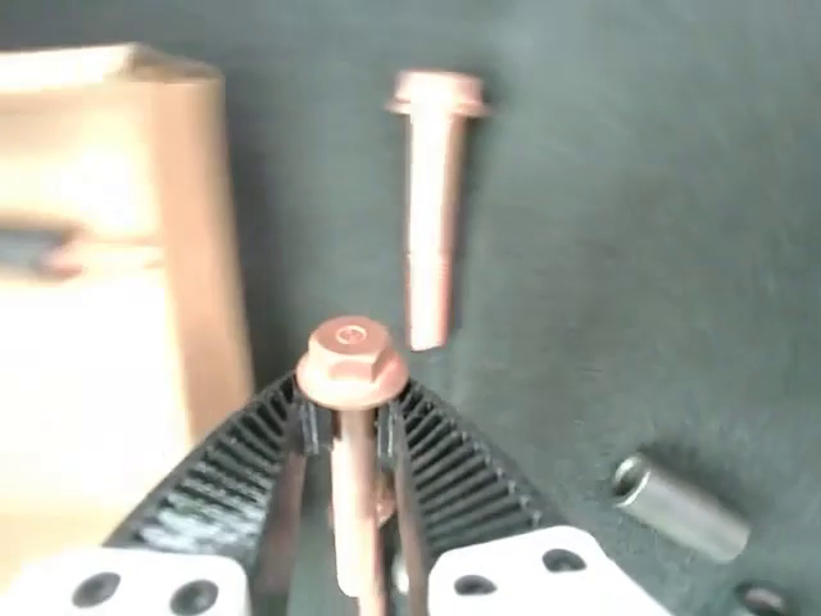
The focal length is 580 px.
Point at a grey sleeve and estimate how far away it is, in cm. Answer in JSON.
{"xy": [679, 510], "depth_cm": 16.9}
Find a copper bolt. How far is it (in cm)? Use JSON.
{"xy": [348, 358], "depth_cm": 11.2}
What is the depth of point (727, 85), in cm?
13.8
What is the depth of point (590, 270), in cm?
15.7
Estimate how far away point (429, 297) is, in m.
0.161
